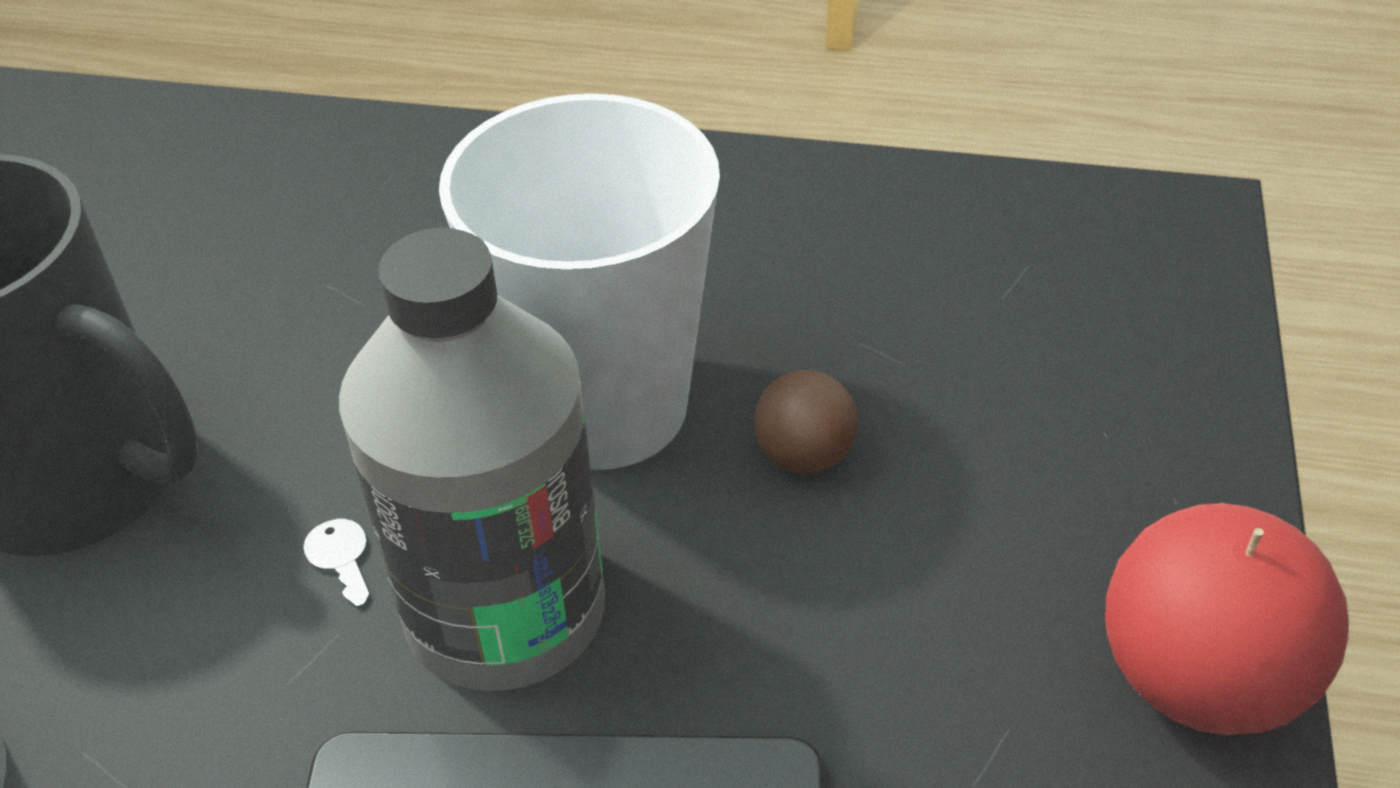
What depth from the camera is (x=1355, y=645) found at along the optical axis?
3.965ft

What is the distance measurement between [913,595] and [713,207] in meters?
0.15

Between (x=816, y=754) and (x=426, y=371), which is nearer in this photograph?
(x=426, y=371)

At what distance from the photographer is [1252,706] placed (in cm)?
42.7

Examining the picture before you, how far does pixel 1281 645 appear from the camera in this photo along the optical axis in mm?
421

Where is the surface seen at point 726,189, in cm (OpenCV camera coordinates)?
(1.2, -9.1, 65.7)

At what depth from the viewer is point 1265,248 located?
0.62 meters

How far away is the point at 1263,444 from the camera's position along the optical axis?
21.51 inches

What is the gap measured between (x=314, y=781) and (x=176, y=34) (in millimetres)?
1631

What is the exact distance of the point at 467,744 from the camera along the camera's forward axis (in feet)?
1.50

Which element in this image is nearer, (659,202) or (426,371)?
(426,371)

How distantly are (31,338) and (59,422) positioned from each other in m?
0.04

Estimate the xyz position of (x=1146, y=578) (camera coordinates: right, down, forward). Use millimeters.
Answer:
(133, 55, 440)

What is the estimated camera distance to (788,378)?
0.53 metres

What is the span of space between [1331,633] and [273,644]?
33.2cm

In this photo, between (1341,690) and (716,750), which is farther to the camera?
(1341,690)

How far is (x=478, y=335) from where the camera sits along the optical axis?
399mm
